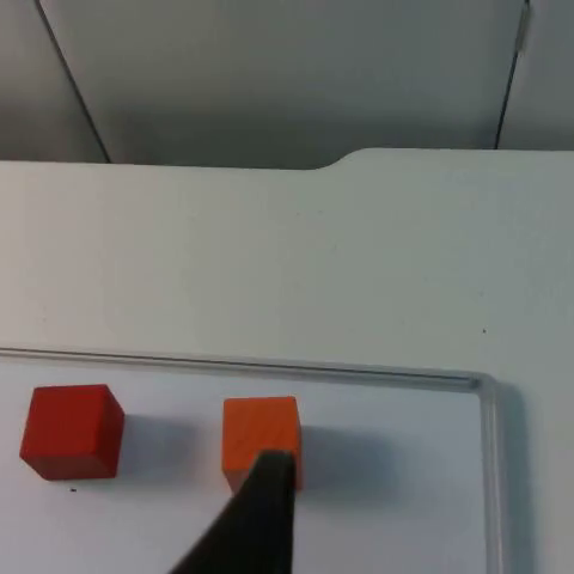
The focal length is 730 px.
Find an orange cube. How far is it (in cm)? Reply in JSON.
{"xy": [262, 423], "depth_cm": 48.3}
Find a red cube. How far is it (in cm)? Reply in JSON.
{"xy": [74, 427], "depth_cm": 48.7}
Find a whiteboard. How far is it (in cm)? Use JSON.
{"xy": [390, 502], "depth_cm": 50.3}
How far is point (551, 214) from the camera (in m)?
0.643
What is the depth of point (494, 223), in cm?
64.1
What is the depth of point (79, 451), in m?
0.478
